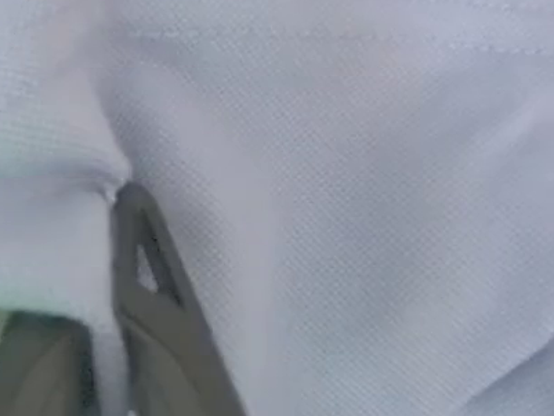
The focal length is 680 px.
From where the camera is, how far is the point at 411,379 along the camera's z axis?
13.8 cm

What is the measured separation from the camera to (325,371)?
134 mm

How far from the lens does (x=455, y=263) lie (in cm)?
14.0

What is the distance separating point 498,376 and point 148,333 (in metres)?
0.091

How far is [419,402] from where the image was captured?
0.140m

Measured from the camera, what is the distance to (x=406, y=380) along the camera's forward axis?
0.138m

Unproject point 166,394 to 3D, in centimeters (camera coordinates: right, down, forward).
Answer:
(-1.1, 1.8, 6.9)

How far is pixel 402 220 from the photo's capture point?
13.8 centimetres

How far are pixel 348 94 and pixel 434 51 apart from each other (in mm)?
18

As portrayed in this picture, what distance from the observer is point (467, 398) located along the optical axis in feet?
0.468

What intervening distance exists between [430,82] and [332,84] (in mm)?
22

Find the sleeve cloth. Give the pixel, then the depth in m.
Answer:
[329,83], 0.132 m

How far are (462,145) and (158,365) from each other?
0.092 m

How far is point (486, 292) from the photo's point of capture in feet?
0.467

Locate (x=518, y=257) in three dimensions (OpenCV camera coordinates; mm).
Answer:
(45, 9, 145)
